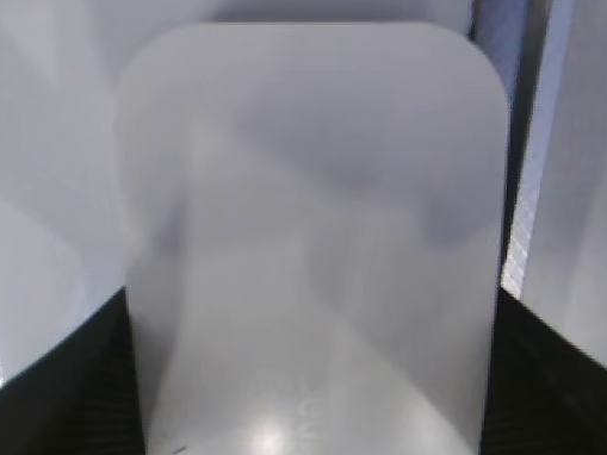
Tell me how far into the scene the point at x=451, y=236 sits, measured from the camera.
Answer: 9.6 centimetres
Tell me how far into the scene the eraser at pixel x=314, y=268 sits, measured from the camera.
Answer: 9.8 centimetres
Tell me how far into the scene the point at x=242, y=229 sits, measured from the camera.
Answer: 9.6 centimetres
